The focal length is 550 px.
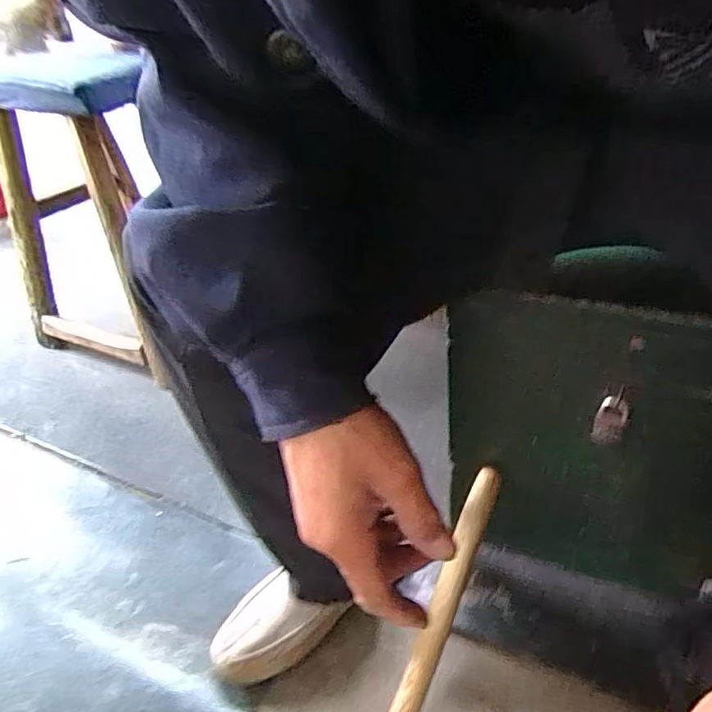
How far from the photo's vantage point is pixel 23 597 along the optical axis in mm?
667

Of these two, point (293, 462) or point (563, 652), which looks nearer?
point (293, 462)

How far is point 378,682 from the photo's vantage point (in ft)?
1.827

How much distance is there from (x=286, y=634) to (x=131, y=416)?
492 mm

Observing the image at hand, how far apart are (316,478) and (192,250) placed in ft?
0.436

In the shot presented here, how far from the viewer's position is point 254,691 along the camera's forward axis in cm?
57.3

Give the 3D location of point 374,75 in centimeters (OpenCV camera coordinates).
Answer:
(0.9, -10.1, 21.2)

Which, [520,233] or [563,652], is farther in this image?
[563,652]

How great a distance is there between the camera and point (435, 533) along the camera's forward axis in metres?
0.297

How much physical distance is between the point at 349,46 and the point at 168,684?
2.060ft

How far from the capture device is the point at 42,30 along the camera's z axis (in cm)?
106.2

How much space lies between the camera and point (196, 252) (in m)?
0.298

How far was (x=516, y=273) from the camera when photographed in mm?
335

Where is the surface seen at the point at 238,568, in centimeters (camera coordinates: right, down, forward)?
(-14.3, 27.3, 69.5)

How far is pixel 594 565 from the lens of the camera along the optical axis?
0.572 m

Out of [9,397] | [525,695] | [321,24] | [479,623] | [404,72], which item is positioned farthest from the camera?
[9,397]

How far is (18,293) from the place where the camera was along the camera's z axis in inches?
53.35

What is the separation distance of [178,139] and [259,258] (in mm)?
87

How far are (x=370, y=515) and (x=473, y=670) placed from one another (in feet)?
1.298

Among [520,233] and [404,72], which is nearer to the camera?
[404,72]

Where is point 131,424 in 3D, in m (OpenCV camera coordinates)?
(-0.345, 0.116, 0.917)

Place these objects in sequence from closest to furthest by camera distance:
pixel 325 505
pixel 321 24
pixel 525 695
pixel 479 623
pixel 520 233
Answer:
pixel 321 24, pixel 325 505, pixel 520 233, pixel 525 695, pixel 479 623

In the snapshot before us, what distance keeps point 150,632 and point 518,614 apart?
1.401 feet
